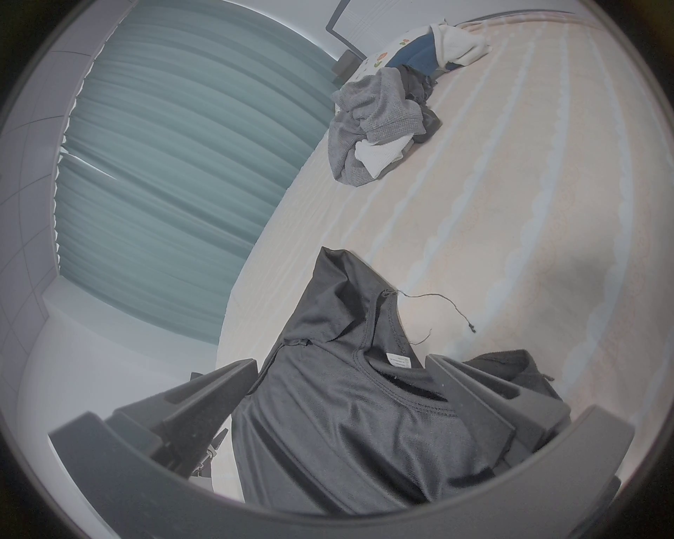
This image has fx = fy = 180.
Question: Quick one: depth of pixel (247, 151), in centimetres?
Answer: 114.1 centimeters

Question: What depth would a depth sensor at the camera report for pixel (449, 152), in centimetres?
Answer: 18.8 centimeters

Question: Between pixel (449, 152) and pixel (247, 151), how far is it, in centimetres?
Answer: 146.0 centimeters

